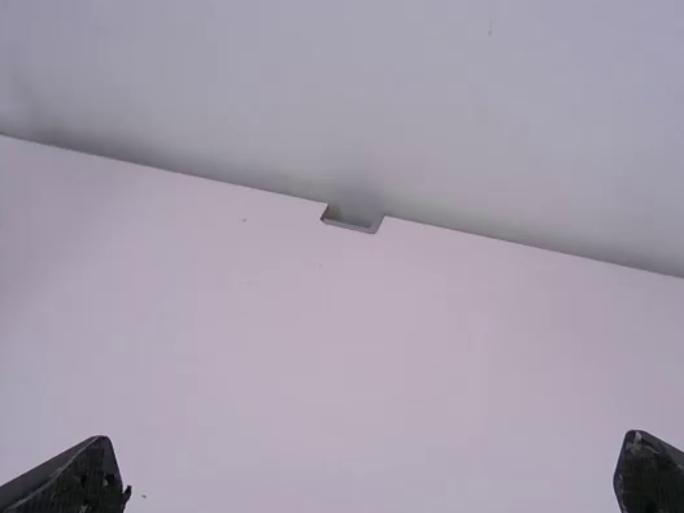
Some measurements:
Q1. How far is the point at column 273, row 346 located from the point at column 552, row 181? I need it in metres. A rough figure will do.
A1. about 0.30 meters

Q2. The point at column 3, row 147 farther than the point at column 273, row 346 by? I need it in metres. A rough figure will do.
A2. about 0.25 meters

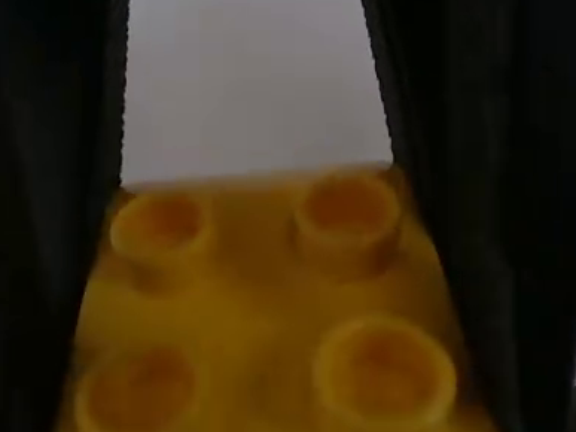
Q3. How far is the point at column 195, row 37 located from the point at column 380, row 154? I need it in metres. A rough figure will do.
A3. about 0.07 meters

